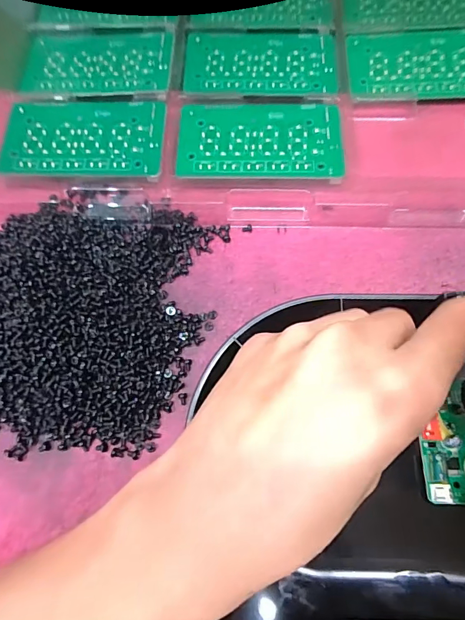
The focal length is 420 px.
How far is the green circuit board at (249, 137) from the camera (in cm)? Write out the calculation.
Opposite edges: (177, 141), (343, 141)
True size ≈ 10.8 cm
Apparent size = 343 - 177 = 166 px
Distance from the camera = focal length · true size / apparent size = 420 · 10.8 / 166 = 27.3 cm
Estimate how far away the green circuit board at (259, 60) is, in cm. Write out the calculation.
Opposite edges: (184, 63), (337, 65)
True size ≈ 10.9 cm
Apparent size = √((337 - 184)² + (65 - 63)²) = 153 px
Distance from the camera = focal length · true size / apparent size = 420 · 10.9 / 153 = 29.9 cm
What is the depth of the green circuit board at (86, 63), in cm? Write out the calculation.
Opposite edges: (25, 65), (170, 62)
True size ≈ 10.4 cm
Apparent size = √((170 - 25)² + (65 - 62)²) = 145 px
Distance from the camera = focal length · true size / apparent size = 420 · 10.4 / 145 = 30.1 cm
